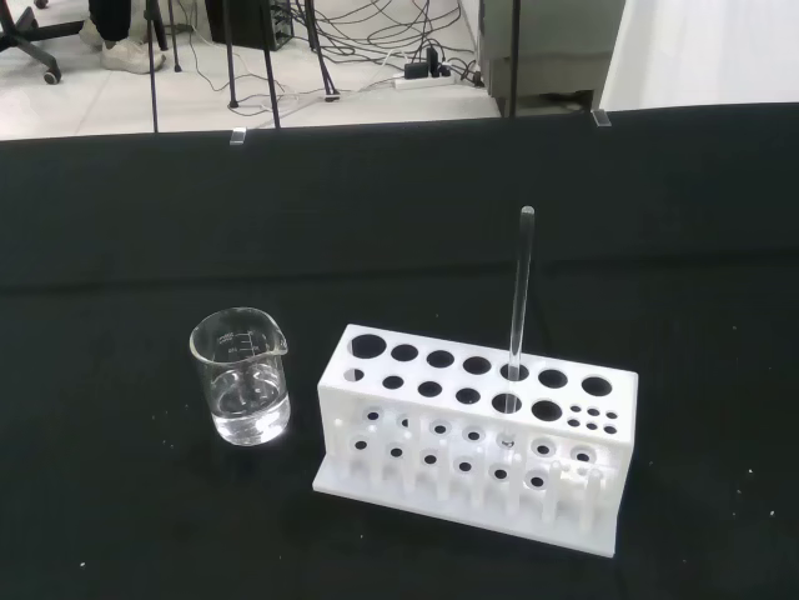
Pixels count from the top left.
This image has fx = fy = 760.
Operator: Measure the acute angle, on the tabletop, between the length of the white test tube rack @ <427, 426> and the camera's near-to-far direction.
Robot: Approx. 71 degrees.
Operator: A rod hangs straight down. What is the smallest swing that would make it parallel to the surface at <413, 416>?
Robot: Approx. 2 degrees.
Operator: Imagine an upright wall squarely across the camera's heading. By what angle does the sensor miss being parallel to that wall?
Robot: Approx. 40 degrees.
